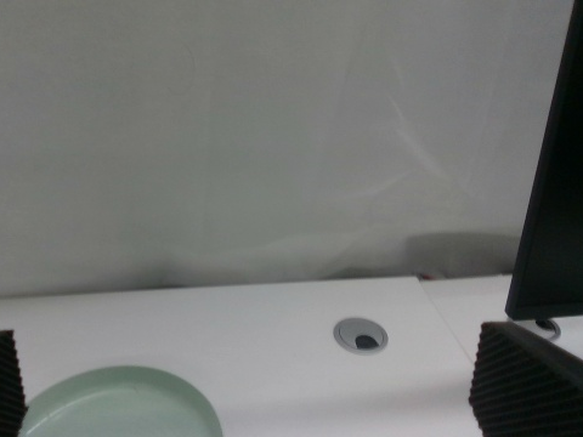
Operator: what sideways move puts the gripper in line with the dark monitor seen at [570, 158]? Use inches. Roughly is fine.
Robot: right by 10 in
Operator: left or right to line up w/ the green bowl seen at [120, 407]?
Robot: left
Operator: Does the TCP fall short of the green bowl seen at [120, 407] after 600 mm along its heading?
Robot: no
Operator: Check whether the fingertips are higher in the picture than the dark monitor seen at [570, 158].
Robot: no
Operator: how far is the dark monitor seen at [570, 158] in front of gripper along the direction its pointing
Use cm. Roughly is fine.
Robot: 31 cm
